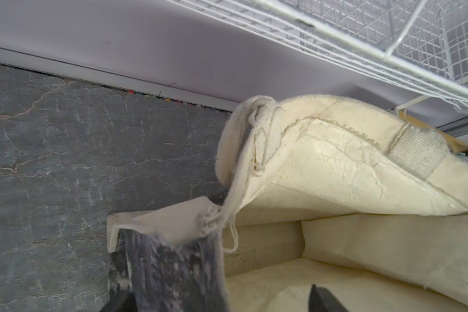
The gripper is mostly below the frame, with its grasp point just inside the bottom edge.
> how far ahead along the gripper direction is the bag @ [445, 263]
(A) 0.050 m
(B) 0.110 m
B
> Which way is the bag @ [445, 263] from the fingertips, left or right, and how far?
(A) right by 0.230 m
(B) left by 0.230 m
A
